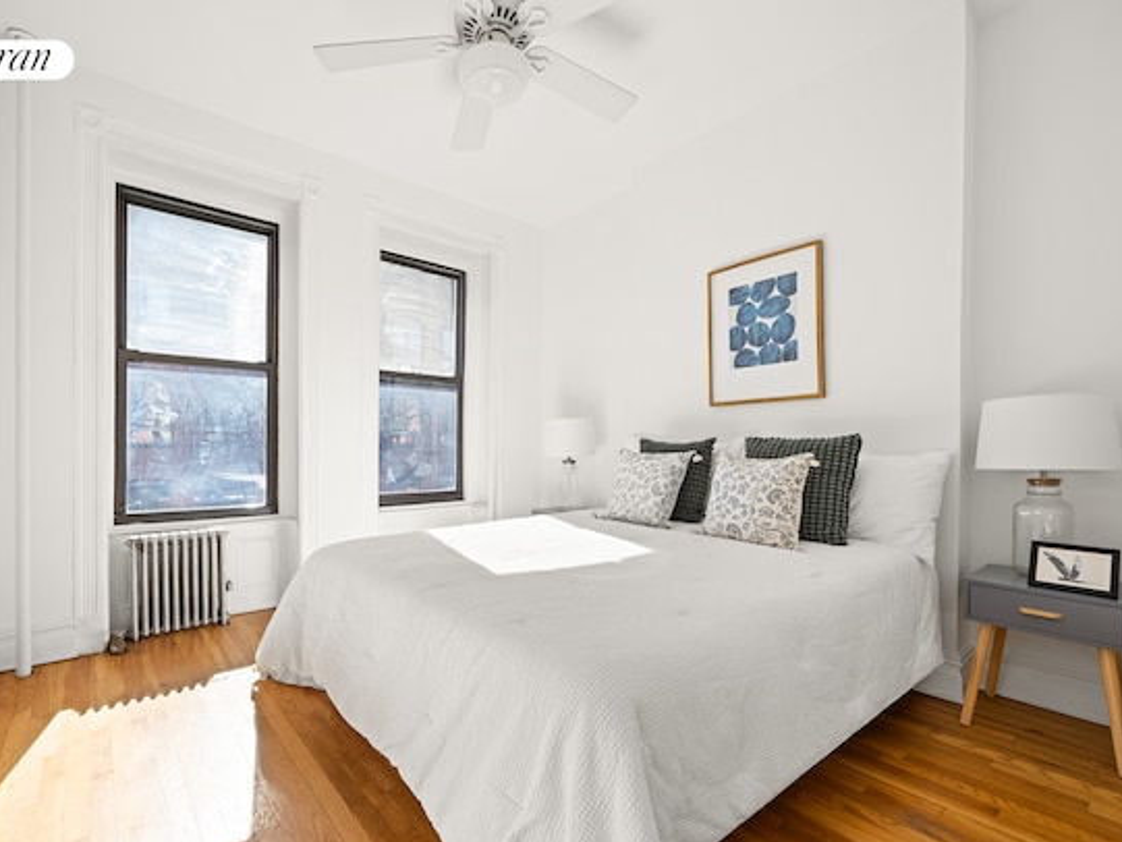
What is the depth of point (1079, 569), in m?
1.827
